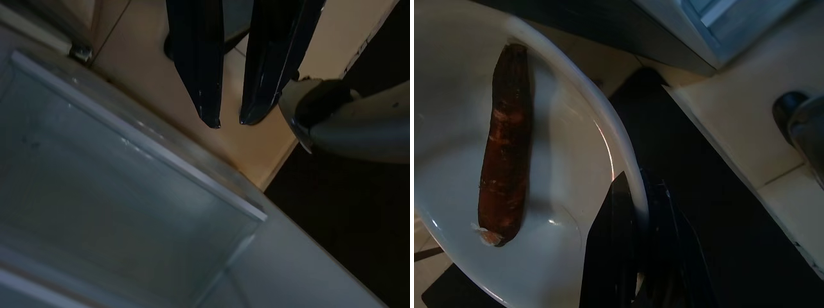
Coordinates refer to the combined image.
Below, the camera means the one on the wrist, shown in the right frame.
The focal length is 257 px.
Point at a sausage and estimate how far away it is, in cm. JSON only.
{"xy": [507, 144], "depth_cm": 12.8}
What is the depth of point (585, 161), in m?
0.120
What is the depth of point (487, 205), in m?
0.139
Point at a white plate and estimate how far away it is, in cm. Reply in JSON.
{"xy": [574, 128], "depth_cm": 11.7}
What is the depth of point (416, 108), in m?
0.138
